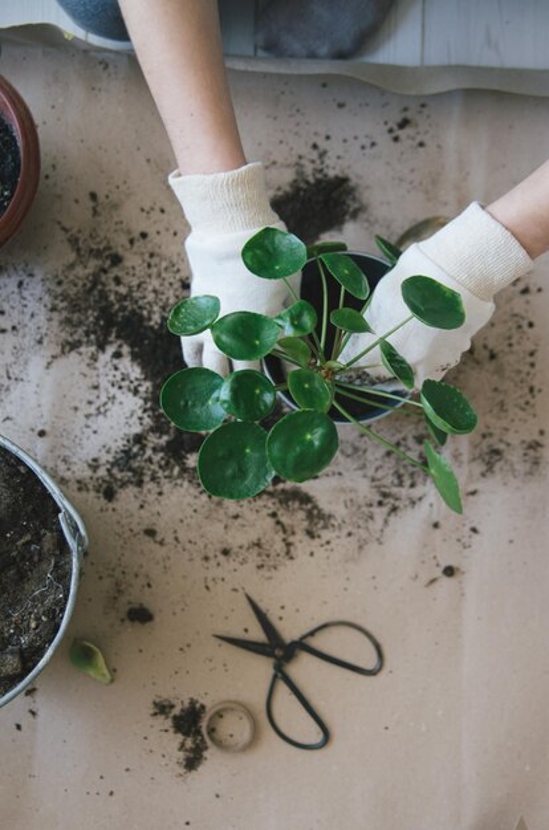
### From this photo, how wide is the black plastic plant pot near (333, 301)?
Approximately 0.18 m.

### Please tell me how long the scissor handle loop near (338, 660) is.
Approximately 0.09 m.

### What's the distance to the white gardening glove near (222, 249) from the camera position?
Approximately 1.23 m.

### will need to grip the scissor handle loop near (338, 660), how wide is it
Approximately 0.05 m.

### For a two-finger grasp, how wide is the white gardening glove near (222, 249)?
Approximately 0.11 m.

### Find the depth of the scissor handle loop near (338, 660).
Approximately 1.37 m.

